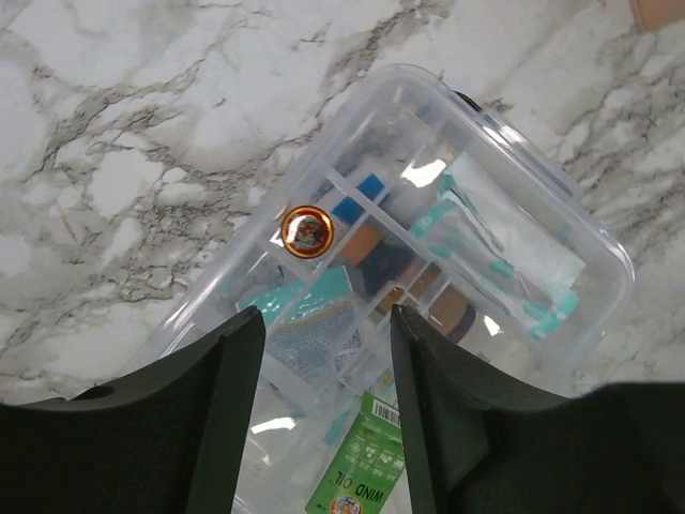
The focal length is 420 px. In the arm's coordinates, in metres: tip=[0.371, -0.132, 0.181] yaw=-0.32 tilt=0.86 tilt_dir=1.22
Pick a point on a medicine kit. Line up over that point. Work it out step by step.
Medicine kit: pixel (422, 203)
Where the gripper would land: (328, 284)
Error right in the picture: about 0.045 m
Error up in the picture: about 0.045 m
Picture right, in the arm's axes = (cos(yaw), sin(yaw)) = (cos(-0.32), sin(-0.32)) = (0.949, -0.315)
Picture up, in the arm's axes = (-sin(yaw), cos(yaw)) = (0.315, 0.949)
Move = error right * picture right + error up * picture up = 0.045 * (0.949, -0.315) + 0.045 * (0.315, 0.949) = (0.057, 0.029) m
Target = tip + move = (0.371, -0.132) + (0.057, 0.029) = (0.428, -0.103) m
Distance to move = sqrt(0.057^2 + 0.029^2) = 0.064 m
Already lined up (within 0.02 m)? 0.064 >= 0.02, so no
